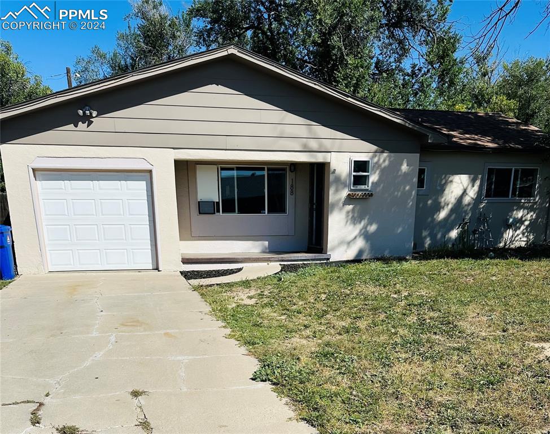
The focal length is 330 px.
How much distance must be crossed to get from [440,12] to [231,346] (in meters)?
18.1

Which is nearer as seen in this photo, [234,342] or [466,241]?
[234,342]

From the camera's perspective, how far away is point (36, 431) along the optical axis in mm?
2559

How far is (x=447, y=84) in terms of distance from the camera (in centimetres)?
1647

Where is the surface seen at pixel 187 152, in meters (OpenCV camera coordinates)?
(-1.96, -1.43, 7.46)

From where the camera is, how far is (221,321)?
5012mm

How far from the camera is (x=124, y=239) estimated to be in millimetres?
7520

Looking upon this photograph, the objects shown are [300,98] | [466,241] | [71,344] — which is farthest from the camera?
[466,241]

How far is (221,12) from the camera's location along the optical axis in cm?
1719

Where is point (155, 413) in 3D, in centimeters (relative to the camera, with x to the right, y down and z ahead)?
(-101, 167, 283)

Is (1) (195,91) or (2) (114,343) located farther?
(1) (195,91)

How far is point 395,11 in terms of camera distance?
16812 millimetres

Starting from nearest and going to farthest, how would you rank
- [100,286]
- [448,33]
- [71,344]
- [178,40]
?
[71,344], [100,286], [448,33], [178,40]

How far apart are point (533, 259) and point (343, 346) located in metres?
6.74

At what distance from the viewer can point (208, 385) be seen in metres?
3.31

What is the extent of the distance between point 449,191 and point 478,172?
1043 millimetres

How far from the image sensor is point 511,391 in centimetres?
312

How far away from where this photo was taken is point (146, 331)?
4617mm

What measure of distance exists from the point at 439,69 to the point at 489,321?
15163 mm

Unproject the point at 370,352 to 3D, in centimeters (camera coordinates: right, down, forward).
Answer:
(113, 159, 393)

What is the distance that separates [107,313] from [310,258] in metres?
4.82

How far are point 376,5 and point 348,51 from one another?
2710mm
